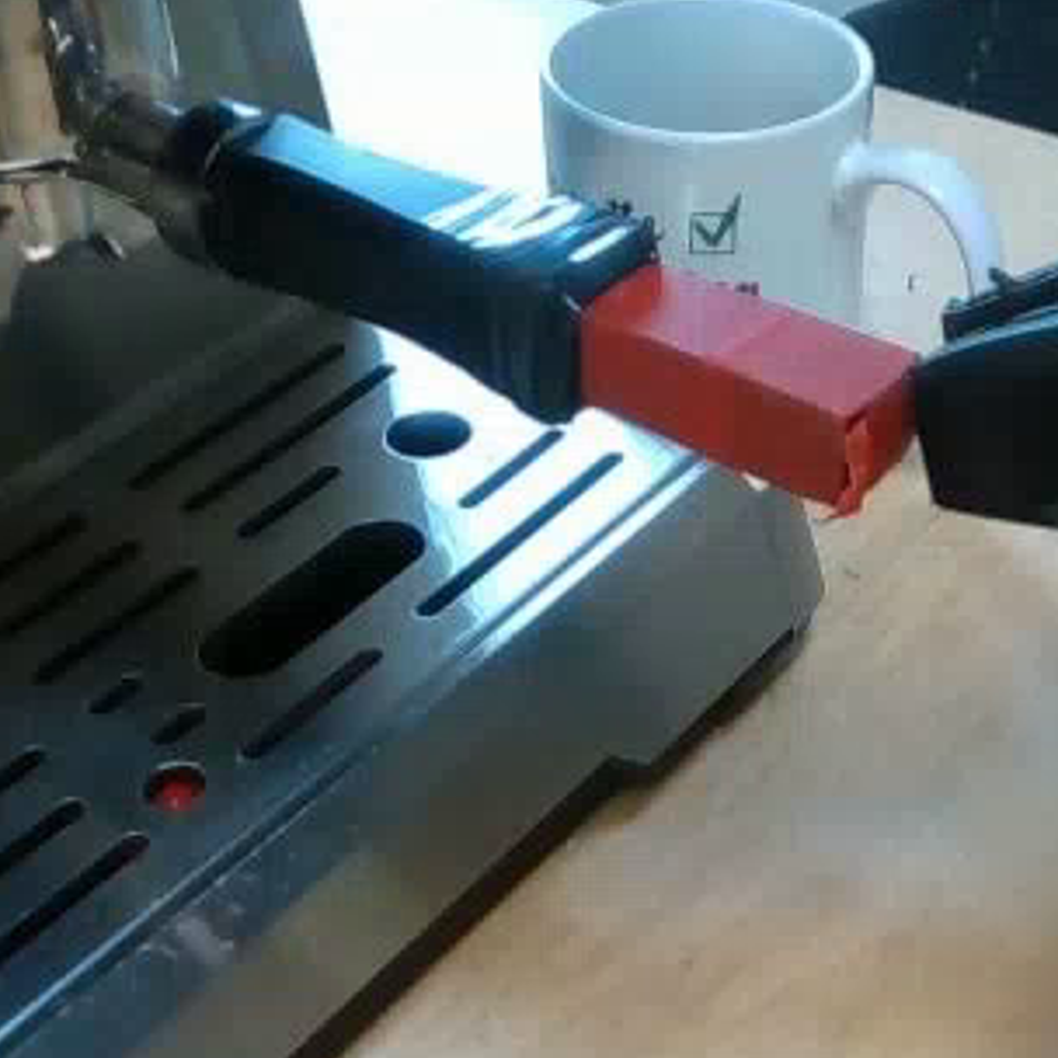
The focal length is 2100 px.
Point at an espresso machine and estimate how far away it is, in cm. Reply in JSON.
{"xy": [106, 649], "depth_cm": 40.2}
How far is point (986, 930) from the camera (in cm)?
42.5
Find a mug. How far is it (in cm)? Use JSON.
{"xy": [718, 147], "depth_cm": 48.2}
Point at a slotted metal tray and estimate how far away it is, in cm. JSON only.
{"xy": [301, 649], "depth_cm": 41.7}
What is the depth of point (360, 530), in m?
0.432
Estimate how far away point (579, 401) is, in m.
0.300
